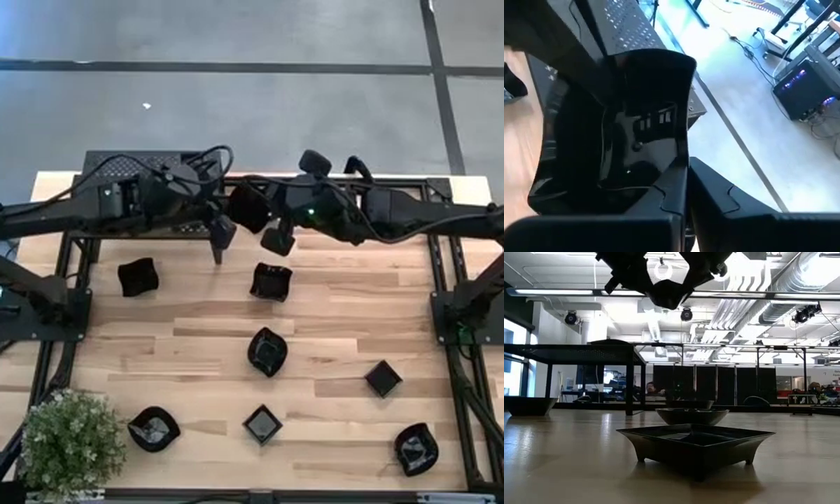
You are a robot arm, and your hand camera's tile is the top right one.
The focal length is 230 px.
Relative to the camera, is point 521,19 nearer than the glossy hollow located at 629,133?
Yes
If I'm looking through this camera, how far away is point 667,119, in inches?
4.9 inches
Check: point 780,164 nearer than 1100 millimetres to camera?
No
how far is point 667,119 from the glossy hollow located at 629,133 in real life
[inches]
1.0 inches
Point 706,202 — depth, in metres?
0.071 metres
